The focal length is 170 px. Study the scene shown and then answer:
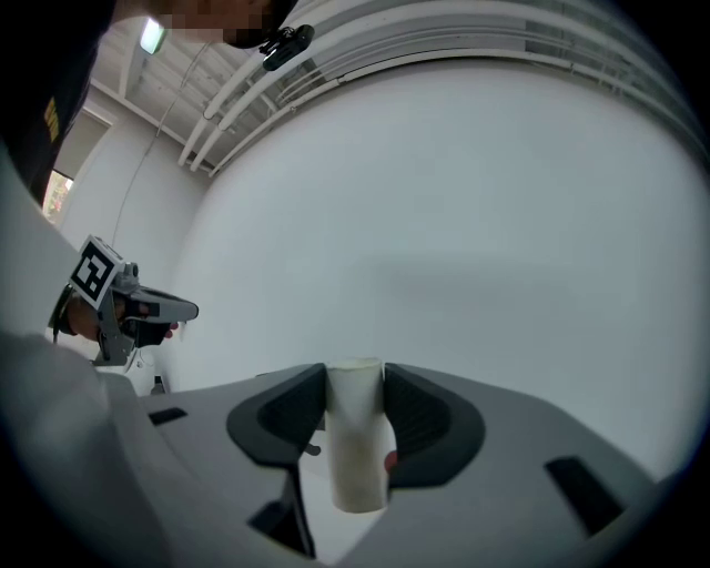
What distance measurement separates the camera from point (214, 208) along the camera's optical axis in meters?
1.00

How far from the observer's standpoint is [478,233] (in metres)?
0.24

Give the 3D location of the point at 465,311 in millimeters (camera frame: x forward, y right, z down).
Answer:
(220, 163, 44)

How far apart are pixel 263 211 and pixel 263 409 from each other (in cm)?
67.9

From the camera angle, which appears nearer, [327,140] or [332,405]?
[332,405]

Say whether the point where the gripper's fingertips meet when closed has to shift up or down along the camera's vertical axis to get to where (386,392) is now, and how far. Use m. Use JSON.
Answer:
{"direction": "down", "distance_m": 0.021}

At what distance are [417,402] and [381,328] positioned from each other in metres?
0.20

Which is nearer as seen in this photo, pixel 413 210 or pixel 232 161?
pixel 413 210

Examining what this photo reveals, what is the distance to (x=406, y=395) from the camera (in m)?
0.08

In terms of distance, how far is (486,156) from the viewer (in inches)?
10.08

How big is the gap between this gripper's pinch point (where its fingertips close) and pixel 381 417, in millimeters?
50

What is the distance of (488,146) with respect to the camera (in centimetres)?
25.7

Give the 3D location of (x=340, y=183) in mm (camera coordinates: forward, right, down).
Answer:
(414, -41, -264)

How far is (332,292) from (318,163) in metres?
0.46

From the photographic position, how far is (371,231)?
0.33 metres

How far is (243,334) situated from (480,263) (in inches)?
23.48

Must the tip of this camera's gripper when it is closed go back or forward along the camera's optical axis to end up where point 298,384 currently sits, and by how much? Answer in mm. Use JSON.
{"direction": "back", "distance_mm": 29}

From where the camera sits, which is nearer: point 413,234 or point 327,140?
point 413,234

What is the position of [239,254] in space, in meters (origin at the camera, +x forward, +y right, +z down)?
(0.560, -0.441, -0.102)

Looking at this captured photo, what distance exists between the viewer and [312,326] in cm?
33.0

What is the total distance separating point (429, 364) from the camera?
0.22 m

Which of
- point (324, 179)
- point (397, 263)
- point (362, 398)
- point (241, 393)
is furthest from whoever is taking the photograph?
point (324, 179)

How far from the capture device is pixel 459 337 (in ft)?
0.70

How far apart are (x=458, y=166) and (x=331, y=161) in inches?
14.85

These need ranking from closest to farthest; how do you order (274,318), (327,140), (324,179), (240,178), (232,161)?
1. (274,318)
2. (324,179)
3. (327,140)
4. (240,178)
5. (232,161)

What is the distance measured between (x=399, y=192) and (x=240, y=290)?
54.9 centimetres

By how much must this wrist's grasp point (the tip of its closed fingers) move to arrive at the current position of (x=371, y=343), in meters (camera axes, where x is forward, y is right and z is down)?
(0.164, 0.034, 0.051)
